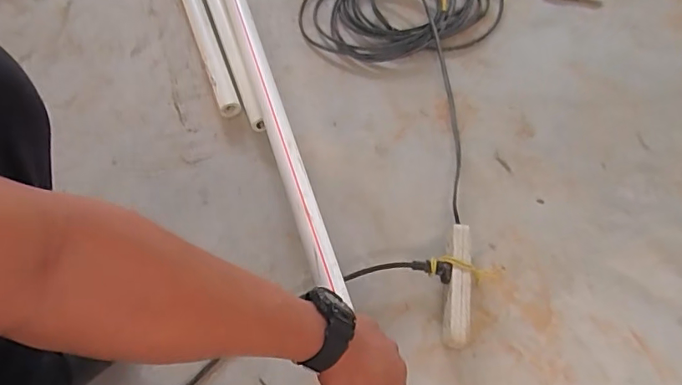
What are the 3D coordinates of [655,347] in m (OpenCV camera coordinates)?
(0.375, 0.185, 0.608)

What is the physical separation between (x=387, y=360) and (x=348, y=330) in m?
0.054

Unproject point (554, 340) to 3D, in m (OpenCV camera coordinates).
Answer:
(0.256, 0.177, 0.611)

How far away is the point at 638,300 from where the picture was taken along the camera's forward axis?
62.9 centimetres

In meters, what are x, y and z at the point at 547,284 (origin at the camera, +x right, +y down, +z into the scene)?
(0.260, 0.115, 0.642)

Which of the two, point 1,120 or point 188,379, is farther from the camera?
point 188,379

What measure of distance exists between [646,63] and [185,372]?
0.812 metres

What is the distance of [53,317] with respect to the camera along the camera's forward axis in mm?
292

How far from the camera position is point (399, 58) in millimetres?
807

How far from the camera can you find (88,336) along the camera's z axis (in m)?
0.312

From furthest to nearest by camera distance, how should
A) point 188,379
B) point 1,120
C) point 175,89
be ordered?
point 175,89 → point 188,379 → point 1,120

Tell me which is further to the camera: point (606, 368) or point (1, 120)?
point (606, 368)

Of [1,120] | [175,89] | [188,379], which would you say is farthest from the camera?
[175,89]

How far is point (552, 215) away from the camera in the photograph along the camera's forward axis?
27.31 inches

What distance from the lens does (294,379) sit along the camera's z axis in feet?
1.953

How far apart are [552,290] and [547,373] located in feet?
0.334

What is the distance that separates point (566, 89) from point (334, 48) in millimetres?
364

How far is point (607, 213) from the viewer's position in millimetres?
690

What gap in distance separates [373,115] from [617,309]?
1.339 feet

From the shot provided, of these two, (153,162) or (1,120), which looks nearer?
(1,120)

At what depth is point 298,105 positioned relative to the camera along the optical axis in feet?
2.547

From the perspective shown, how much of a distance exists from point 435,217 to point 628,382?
0.295 m

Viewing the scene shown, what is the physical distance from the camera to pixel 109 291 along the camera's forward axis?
31.1cm
